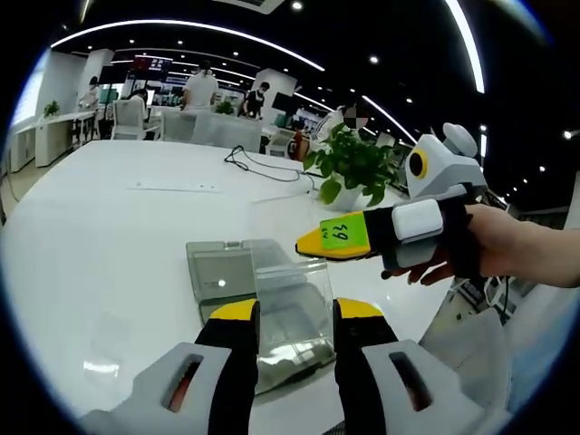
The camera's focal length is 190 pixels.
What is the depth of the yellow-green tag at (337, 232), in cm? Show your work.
Physical span ≈ 2.9 cm
Edge pixels: (320, 234), (366, 229)
Span in the image = √((366 - 320)² + (234 - 229)²) = 46 px
Depth = focal length · physical span / span in the image = 190 · 2.9 / 46 = 12.0 cm
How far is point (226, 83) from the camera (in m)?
4.557
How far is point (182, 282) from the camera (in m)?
0.229
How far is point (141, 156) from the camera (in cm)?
54.8
